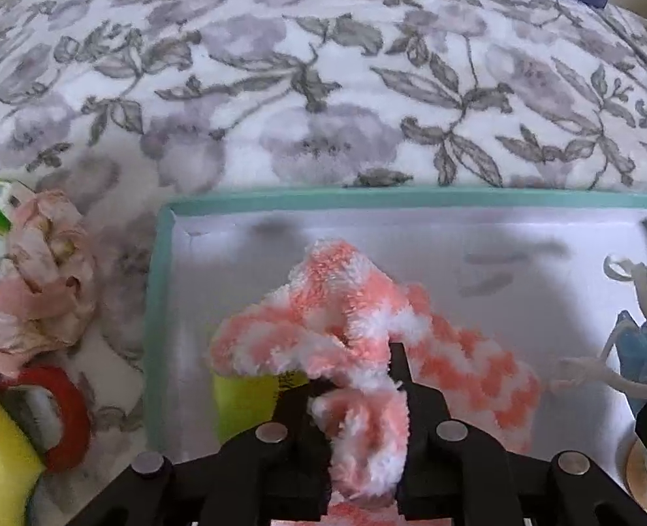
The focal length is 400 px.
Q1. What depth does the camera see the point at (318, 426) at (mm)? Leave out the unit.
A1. 82

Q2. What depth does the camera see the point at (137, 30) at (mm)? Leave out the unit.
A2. 256

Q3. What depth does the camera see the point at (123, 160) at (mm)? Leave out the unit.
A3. 209

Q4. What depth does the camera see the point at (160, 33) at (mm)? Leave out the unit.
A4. 252

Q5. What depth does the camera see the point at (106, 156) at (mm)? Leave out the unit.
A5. 210

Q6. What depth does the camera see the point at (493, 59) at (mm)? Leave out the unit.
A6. 244

